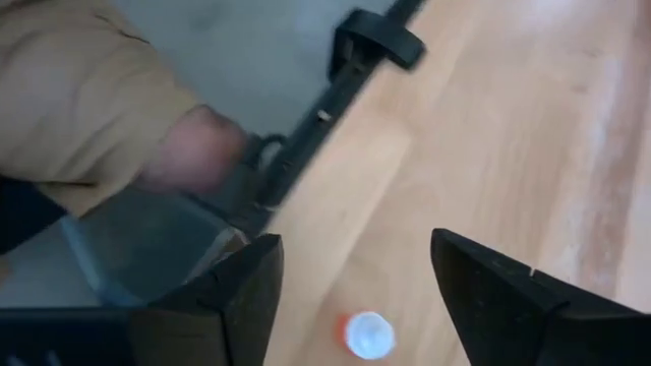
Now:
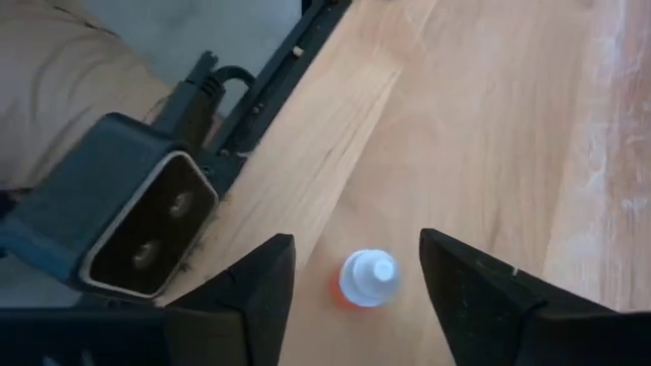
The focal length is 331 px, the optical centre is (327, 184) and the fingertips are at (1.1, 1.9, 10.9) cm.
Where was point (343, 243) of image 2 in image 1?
[349, 296]
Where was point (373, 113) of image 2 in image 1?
[384, 180]
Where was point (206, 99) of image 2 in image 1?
[252, 171]
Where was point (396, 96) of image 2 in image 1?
[405, 165]
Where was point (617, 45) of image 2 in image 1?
[603, 130]
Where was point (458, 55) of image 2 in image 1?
[463, 131]
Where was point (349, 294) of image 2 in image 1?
[353, 347]
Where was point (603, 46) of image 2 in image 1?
[591, 131]
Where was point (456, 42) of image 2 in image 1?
[463, 118]
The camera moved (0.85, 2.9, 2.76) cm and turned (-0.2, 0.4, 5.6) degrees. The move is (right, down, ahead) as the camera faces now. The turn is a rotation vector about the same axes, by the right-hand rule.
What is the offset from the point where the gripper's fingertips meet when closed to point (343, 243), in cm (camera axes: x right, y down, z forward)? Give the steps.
Match in image 1: (349, 296)
Lens distortion: small
Without the rotation = (349, 296) rotated by (0.2, -0.4, -5.6) degrees = (357, 292)
Parallax in y = 292 − 243 = 49 px
Pixels from centre = 292 − 184 = 108 px
Depth = (focal length × move down − pixels from centre × move ahead) ÷ parallax = (331 × 2.9 − 108 × 2.76) ÷ 49 = (959.9 − 298.08) ÷ 49 = 661.82 ÷ 49 = 13.5 cm
Right of the camera = (x − centre x) × depth ÷ focal length = (343 − 327) × 13.5 ÷ 331 = 0.7 cm
Down from the camera = (y − centre y) × depth ÷ focal length = (243 − 184) × 13.5 ÷ 331 = 2.4 cm
Offset = (right, down, depth) − fingertips = (0.7, 2.4, 13.5) − (1.1, 1.9, 10.9) = (-0.4, 0.5, 2.6) cm
Between the fingers? no
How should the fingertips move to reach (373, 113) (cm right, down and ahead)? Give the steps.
Match in image 1: (384, 180)
Lens distortion: small
Without the rotation = (384, 180) rotated by (0.2, -0.4, -5.6) degrees = (381, 173)
Parallax in y = 173 − 113 = 60 px
Pixels from centre = 173 − 184 = -11 px
Depth = (focal length × move down − pixels from centre × move ahead) ÷ parallax = (331 × 2.9 − (-11) × 2.76) ÷ 60 = (959.9 − (-30.36)) ÷ 60 = 990.26 ÷ 60 = 16.5 cm
Right of the camera = (x − centre x) × depth ÷ focal length = (373 − 327) × 16.5 ÷ 331 = 2.3 cm
Down from the camera = (y − centre y) × depth ÷ focal length = (113 − 184) × 16.5 ÷ 331 = -3.5 cm
Offset = (right, down, depth) − fingertips = (2.3, -3.5, 16.5) − (1.1, 1.9, 10.9) = (1.2, -5.4, 5.6) cm
Between the fingers? no
